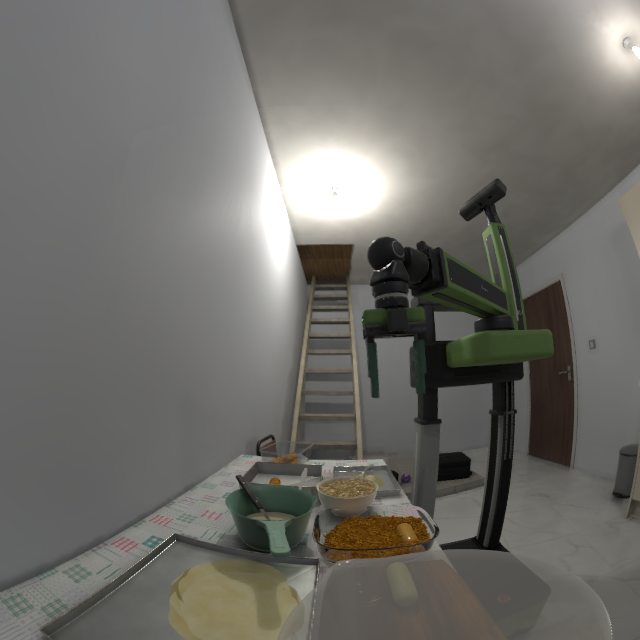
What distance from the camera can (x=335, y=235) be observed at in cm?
256.7

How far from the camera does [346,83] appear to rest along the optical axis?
100.8 cm

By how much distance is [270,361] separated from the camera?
1669mm

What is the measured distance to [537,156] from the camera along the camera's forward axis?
121.7 cm

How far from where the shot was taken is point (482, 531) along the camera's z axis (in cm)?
79.5

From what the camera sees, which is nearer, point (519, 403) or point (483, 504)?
point (483, 504)

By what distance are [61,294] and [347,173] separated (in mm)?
1831

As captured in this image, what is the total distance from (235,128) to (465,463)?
9.756ft

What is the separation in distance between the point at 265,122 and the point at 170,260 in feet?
3.90

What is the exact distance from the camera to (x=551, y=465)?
1895mm

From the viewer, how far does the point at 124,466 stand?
38.3 centimetres

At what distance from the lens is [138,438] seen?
0.44 m

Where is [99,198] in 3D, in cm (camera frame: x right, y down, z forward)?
(-38.4, -21.1, 33.4)

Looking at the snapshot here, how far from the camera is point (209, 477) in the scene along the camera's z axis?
27.59 inches

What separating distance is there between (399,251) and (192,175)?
0.61 metres

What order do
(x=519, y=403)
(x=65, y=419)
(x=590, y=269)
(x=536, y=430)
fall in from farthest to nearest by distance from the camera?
(x=519, y=403) > (x=536, y=430) > (x=590, y=269) > (x=65, y=419)

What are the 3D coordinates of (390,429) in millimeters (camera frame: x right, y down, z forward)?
(947, 1471, 3399)

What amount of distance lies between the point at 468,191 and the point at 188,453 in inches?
91.74

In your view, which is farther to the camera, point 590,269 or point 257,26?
point 590,269

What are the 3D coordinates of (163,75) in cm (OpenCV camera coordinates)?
(-38.1, -59.6, 39.7)

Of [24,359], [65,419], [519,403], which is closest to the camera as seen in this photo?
[24,359]

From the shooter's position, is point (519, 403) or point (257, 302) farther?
point (519, 403)

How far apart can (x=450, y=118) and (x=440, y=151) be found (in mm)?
282
